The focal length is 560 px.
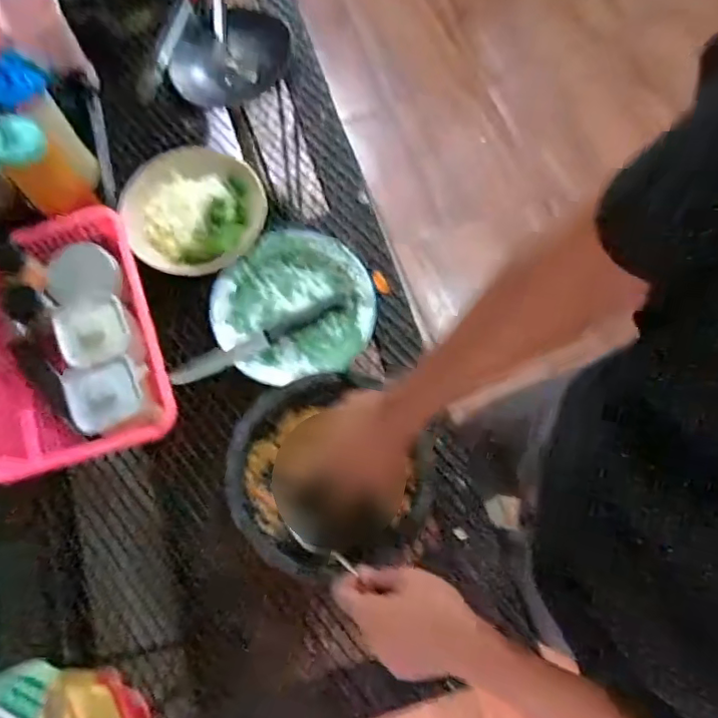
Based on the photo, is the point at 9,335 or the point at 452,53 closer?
the point at 9,335

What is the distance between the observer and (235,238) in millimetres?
763

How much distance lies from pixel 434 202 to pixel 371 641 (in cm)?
153.8

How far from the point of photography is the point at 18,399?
701 mm

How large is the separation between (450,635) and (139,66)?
3.054 feet

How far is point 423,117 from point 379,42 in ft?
0.993

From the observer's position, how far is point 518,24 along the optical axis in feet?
6.349

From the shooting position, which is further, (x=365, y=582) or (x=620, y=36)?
(x=620, y=36)

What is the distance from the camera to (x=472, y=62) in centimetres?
192.3

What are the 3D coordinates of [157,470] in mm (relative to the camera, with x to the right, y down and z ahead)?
(-265, 147, 728)

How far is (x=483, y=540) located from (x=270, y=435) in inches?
11.11

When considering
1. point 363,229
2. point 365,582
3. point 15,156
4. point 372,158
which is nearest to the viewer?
point 365,582

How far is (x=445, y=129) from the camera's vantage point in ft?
6.020

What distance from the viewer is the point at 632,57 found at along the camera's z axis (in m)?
1.863

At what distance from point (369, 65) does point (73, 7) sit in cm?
119.9

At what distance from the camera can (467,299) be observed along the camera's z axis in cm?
156.2

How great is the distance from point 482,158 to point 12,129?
57.51 inches

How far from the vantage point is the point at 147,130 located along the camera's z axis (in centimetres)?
91.7

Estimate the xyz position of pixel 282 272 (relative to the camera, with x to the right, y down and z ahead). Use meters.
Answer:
(-0.108, -0.121, 0.794)

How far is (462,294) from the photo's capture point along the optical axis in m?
1.568

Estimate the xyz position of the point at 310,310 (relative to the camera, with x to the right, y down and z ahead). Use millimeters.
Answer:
(-67, -66, 773)

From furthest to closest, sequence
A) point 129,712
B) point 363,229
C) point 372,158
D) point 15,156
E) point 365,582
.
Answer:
point 372,158 > point 363,229 > point 15,156 > point 129,712 > point 365,582

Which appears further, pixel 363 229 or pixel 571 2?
pixel 571 2
